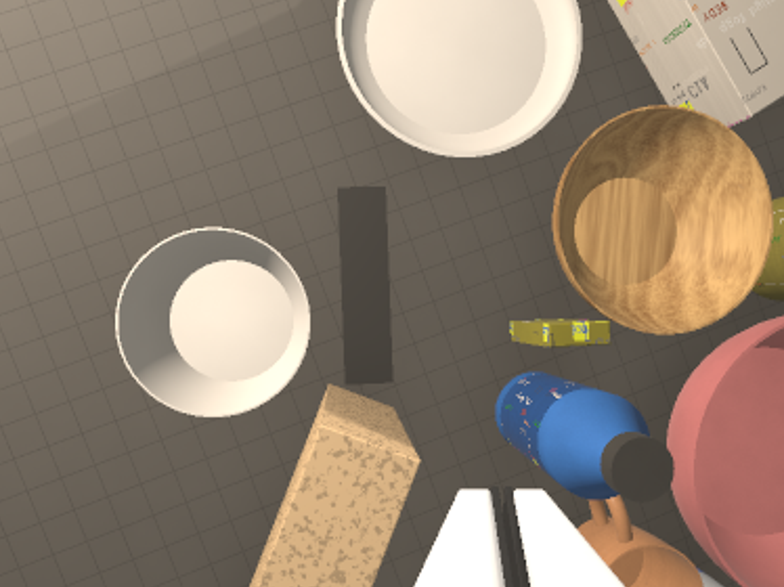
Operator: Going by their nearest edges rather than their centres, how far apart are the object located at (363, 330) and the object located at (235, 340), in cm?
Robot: approximately 3.0 centimeters
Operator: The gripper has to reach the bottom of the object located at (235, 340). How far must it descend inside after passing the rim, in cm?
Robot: approximately 6.1 centimeters
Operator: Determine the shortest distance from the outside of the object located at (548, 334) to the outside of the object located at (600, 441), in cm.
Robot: approximately 2.3 centimeters
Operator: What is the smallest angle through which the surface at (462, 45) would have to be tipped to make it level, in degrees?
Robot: approximately 0°
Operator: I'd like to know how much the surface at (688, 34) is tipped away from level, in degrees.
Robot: approximately 90°
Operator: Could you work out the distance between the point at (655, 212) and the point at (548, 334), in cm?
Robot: approximately 15.5 centimeters
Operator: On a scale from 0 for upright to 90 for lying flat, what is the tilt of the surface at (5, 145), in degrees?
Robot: approximately 90°
